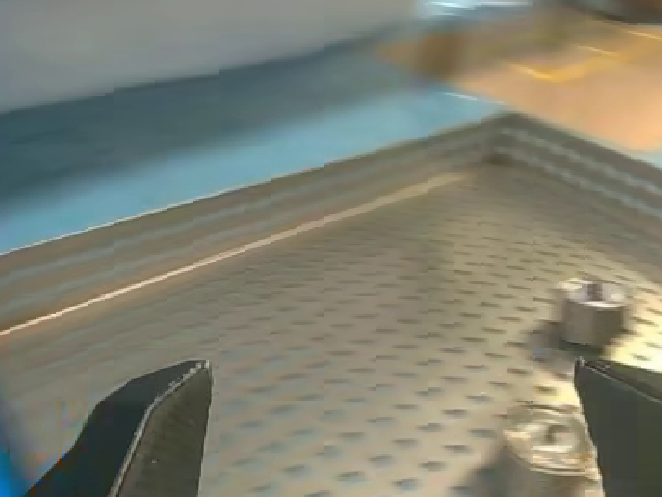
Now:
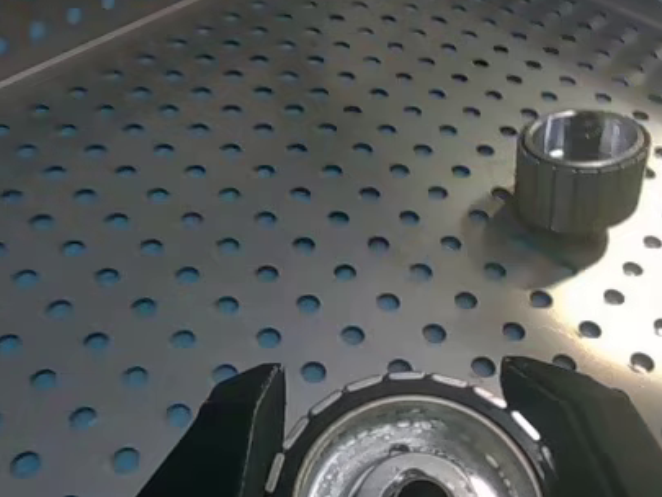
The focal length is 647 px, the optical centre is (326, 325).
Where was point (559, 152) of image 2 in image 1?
[584, 301]
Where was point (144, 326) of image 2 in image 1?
[340, 364]
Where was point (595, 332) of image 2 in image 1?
hidden
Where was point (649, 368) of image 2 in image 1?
hidden
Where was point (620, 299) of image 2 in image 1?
hidden
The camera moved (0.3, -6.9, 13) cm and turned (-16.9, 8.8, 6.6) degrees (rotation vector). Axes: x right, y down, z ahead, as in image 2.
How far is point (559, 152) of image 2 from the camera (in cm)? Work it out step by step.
Match in image 1: (584, 301)
Lens distortion: small
Without the rotation = (584, 301) rotated by (16.9, -8.8, -6.6) degrees = (471, 83)
Parallax in x = 471 - 559 = -88 px
Pixels from centre = 471 - 326 = 145 px
Depth = (focal length * move right - pixels from centre * move ahead) / parallax = (647 * 0.3 - 145 * 13) / (-88) = (194.1 - 1885) / (-88) = -1690.9 / (-88) = 19.2 cm
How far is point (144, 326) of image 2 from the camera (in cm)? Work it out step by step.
Match in image 1: (340, 364)
Lens distortion: small
Without the rotation = (340, 364) rotated by (16.9, -8.8, -6.6) degrees = (232, 174)
Parallax in y = 174 - 326 = -152 px
Pixels from centre = 174 - 325 = -151 px
Depth = (focal length * move down - pixels from centre * move ahead) / parallax = (647 * (-6.9) - (-151) * 13) / (-152) = (-4464.3 - (-1963)) / (-152) = -2501.3 / (-152) = 16.5 cm
